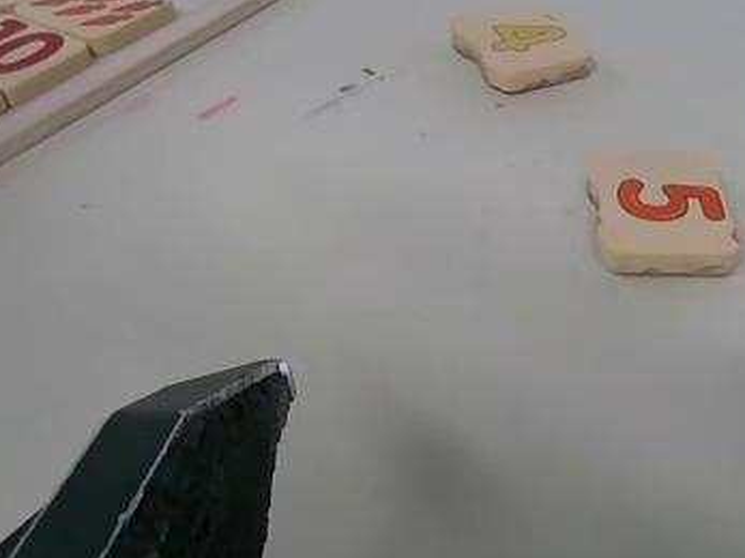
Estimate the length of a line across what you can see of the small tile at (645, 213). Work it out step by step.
True size ≈ 2.7 cm
Edges: (597, 213), (731, 213)
Size in the image = 731 - 597 = 134 px
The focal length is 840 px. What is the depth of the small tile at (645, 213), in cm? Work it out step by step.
Distance from the camera = focal length · true size / size in the image = 840 · 2.7 / 134 = 16.9 cm
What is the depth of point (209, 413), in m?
0.078
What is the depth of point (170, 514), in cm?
6.8
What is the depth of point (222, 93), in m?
0.208
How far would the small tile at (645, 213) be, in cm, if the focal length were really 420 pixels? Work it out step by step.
Distance from the camera = focal length · true size / size in the image = 420 · 2.7 / 134 = 8.5 cm
